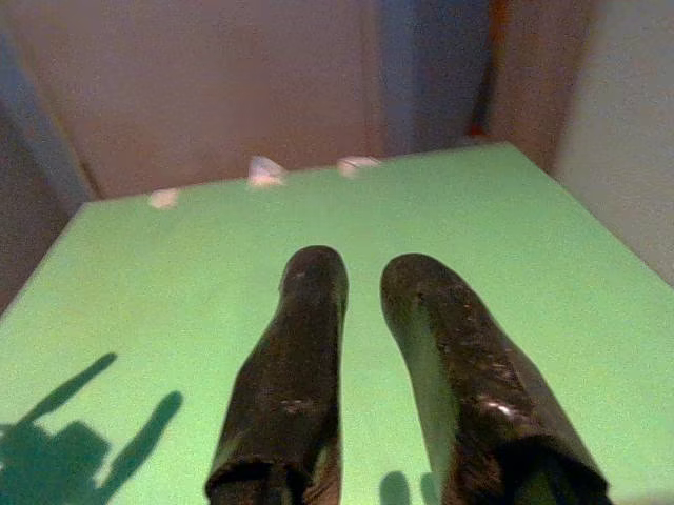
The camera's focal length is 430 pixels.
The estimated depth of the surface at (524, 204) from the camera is 0.515 m.
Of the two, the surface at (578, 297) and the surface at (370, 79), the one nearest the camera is the surface at (578, 297).
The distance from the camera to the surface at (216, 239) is 0.488 m.
